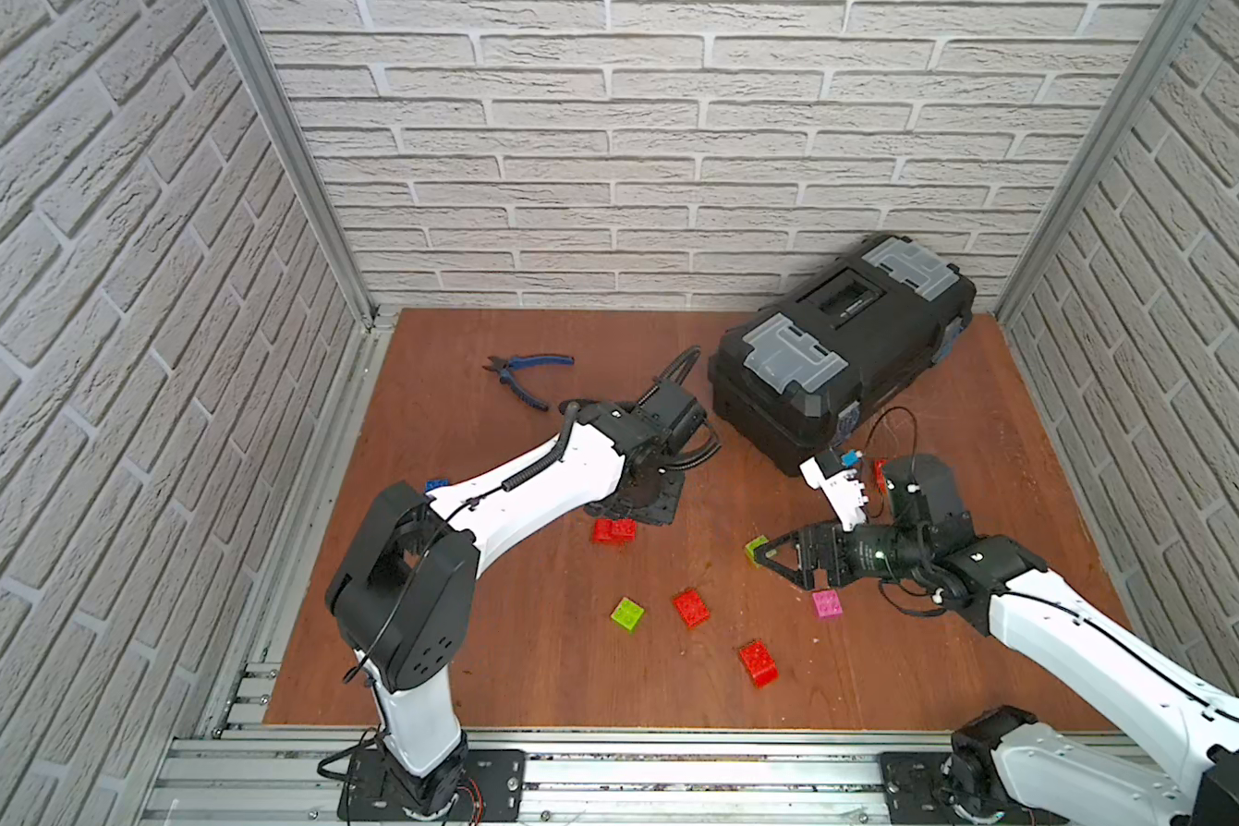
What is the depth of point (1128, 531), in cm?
94.9
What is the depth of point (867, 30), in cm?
88.2
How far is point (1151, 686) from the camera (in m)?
0.47
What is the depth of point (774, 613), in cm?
88.4
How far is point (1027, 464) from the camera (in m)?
1.03
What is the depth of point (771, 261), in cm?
119.1
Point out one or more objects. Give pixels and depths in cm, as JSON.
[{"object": "red lego brick", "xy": [690, 606], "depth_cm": 87.8}, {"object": "pink lego brick", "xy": [826, 601], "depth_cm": 88.1}, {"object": "black plastic toolbox", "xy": [787, 382], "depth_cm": 90.5}, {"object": "aluminium base rail", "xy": [602, 811], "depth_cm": 74.8}, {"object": "blue handled pliers", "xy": [505, 369], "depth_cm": 112.5}, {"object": "red lego brick", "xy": [759, 663], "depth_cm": 83.2}]
